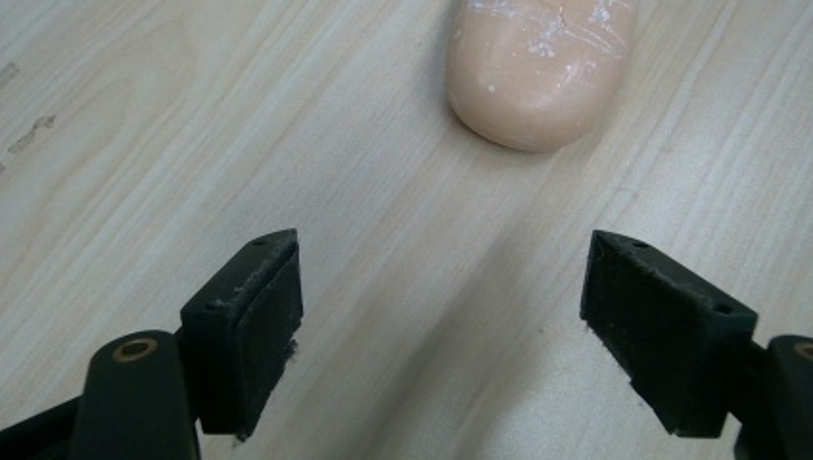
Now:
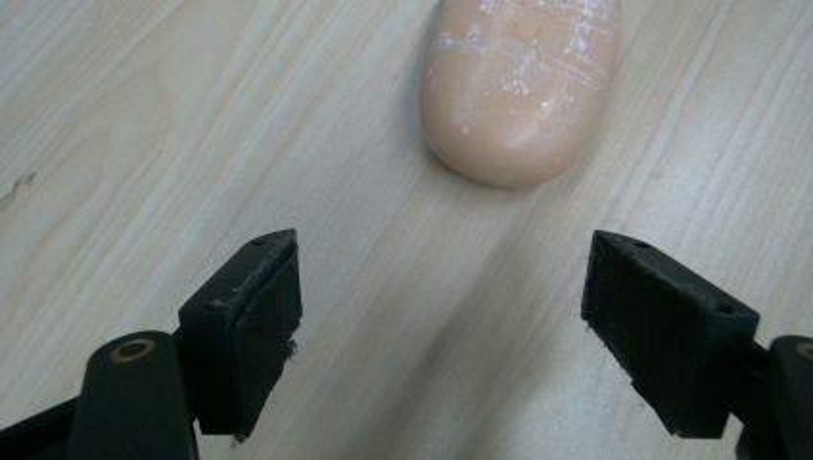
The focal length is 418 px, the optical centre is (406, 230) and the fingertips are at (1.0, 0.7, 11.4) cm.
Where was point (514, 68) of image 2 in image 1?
[541, 32]
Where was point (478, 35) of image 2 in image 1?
[506, 1]
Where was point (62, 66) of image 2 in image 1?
[87, 13]
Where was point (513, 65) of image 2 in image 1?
[540, 29]
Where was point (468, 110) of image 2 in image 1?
[495, 69]
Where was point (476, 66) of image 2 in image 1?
[504, 28]
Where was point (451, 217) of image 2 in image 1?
[470, 178]
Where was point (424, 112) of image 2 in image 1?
[450, 72]
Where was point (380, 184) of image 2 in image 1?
[401, 144]
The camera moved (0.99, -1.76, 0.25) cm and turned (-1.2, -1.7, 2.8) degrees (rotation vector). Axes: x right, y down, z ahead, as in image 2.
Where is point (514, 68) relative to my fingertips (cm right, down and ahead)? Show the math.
Same point in image 1: (541, 32)
Lens distortion: small
Corrected for the turn = (541, 32) rotated by (1.2, 1.7, -2.8) degrees = (546, 12)
Disparity in y = 12 − 68 = -56 px
Pixels from centre = 12 − 230 = -218 px
Depth = (focal length × move down − pixels from centre × move ahead) ÷ disparity = (418 × (-1.76) − (-218) × 0.25) ÷ (-56) = (-735.68 − (-54.5)) ÷ (-56) = -681.18 ÷ (-56) = 12.2 cm
Right of the camera = (x − centre x) × depth ÷ focal length = (514 − 406) × 12.2 ÷ 418 = 3.2 cm
Down from the camera = (y − centre y) × depth ÷ focal length = (68 − 230) × 12.2 ÷ 418 = -4.7 cm
Offset = (right, down, depth) − fingertips = (3.2, -4.7, 12.2) − (1.0, 0.7, 11.4) = (2.2, -5.4, 0.8) cm
Between the fingers? no
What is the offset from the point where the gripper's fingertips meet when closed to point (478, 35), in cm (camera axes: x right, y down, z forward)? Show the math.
Same point in image 1: (506, 1)
Lens distortion: small
Corrected for the turn = (506, 1) rotated by (1.2, 1.7, -2.8) degrees = (509, -17)
Disparity in y = -17 − 35 = -52 px
Pixels from centre = -17 − 230 = -247 px
Depth = (focal length × move down − pixels from centre × move ahead) ÷ disparity = (418 × (-1.76) − (-247) × 0.25) ÷ (-52) = (-735.68 − (-61.75)) ÷ (-52) = -673.93 ÷ (-52) = 13.0 cm
Right of the camera = (x − centre x) × depth ÷ focal length = (478 − 406) × 13.0 ÷ 418 = 2.2 cm
Down from the camera = (y − centre y) × depth ÷ focal length = (35 − 230) × 13.0 ÷ 418 = -6.1 cm
Offset = (right, down, depth) − fingertips = (2.2, -6.1, 13.0) − (1.0, 0.7, 11.4) = (1.2, -6.8, 1.6) cm
Between the fingers? no
